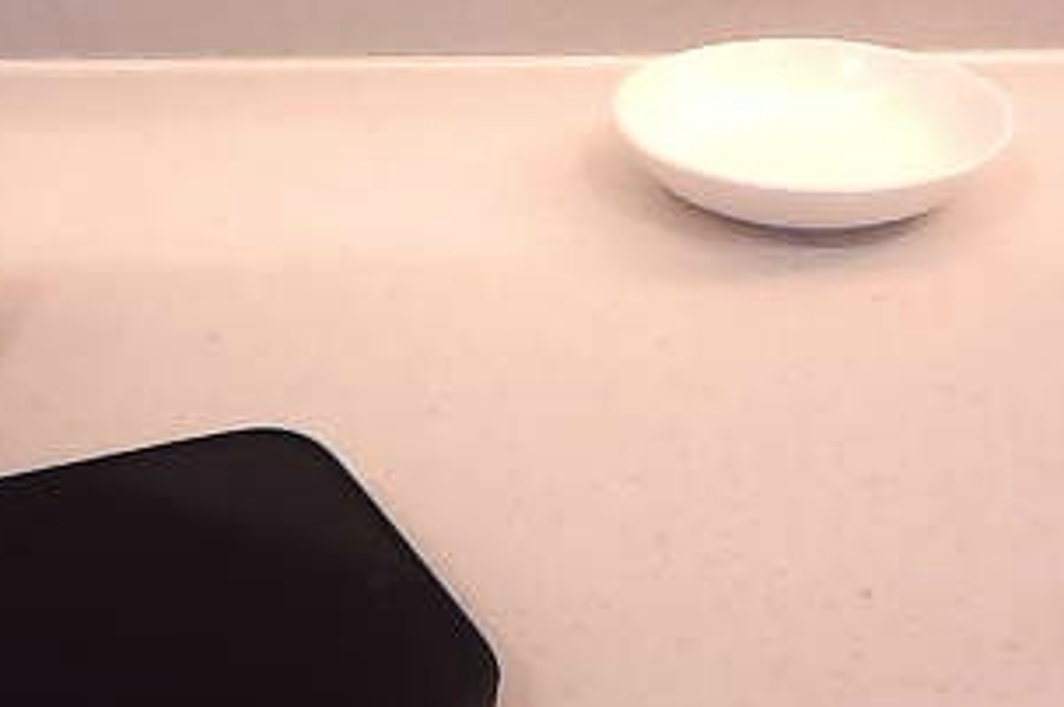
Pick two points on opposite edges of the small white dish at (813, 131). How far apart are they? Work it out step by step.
Physical size ≈ 9.8 cm
Edge pixels: (621, 138), (1013, 138)
Apparent size = 1013 − 621 = 392 px
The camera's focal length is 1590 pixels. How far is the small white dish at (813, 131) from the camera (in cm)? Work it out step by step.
Depth = focal length × physical size / apparent size = 1590 × 9.8 / 392 = 39.8 cm
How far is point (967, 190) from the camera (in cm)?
41.8
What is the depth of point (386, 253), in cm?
39.6
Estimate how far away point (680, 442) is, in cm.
31.9
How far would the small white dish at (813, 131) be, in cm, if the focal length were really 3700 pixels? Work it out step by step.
Depth = focal length × physical size / apparent size = 3700 × 9.8 / 392 = 92.5 cm
